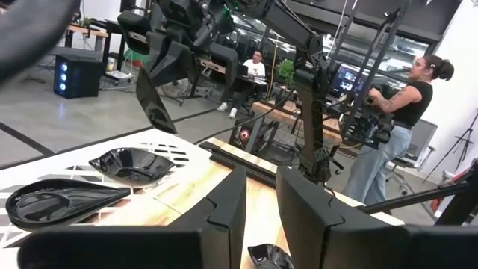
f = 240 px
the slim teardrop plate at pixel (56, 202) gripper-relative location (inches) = 7.7 left; 3.5 down; 4.2 forward
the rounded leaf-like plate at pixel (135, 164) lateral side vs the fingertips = left
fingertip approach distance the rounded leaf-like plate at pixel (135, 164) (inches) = 8.4
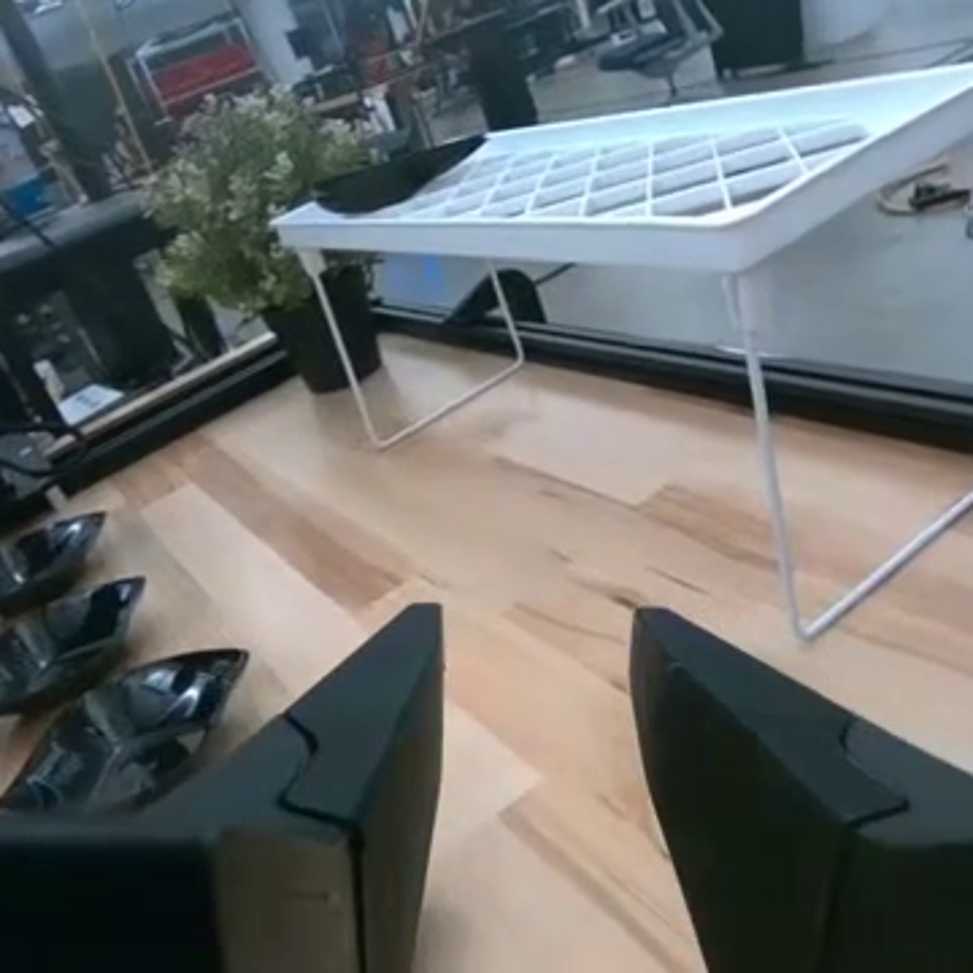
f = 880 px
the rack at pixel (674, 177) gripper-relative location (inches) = 2.7 right; 2.0 up; 9.7 forward
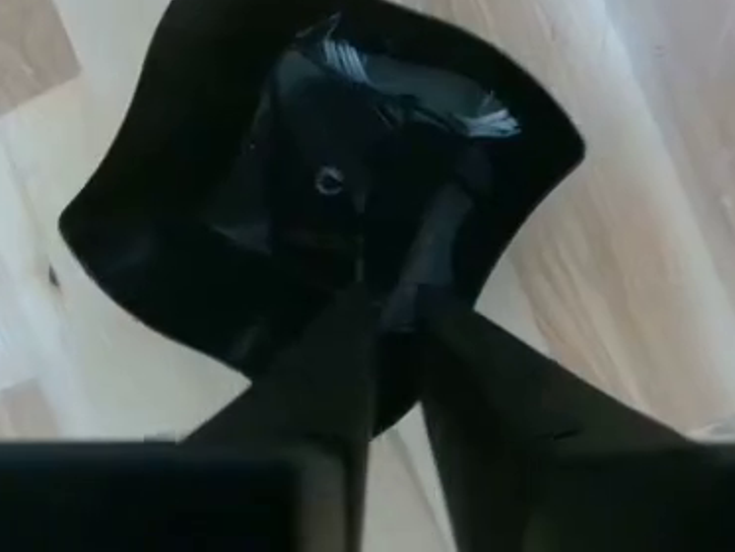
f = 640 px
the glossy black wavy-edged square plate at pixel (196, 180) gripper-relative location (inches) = 1.8 left; 0.0 up; 2.6 forward
